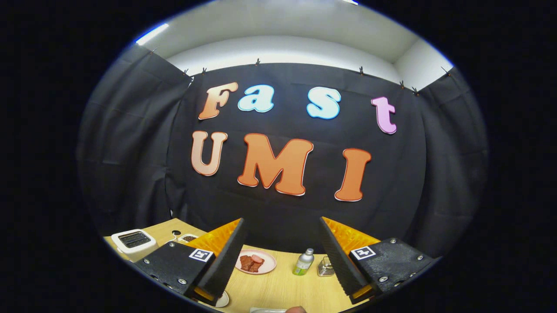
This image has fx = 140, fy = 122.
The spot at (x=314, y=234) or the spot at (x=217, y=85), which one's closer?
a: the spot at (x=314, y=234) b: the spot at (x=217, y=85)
a
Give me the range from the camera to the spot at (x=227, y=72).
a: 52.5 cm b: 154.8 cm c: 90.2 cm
c
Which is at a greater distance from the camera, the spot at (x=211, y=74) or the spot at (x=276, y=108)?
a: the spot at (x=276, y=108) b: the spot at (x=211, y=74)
b
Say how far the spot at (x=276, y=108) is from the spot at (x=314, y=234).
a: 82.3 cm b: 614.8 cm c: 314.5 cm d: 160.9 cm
a
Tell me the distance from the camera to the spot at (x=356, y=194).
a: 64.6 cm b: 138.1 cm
a
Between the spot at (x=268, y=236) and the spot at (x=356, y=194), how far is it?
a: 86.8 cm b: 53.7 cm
b
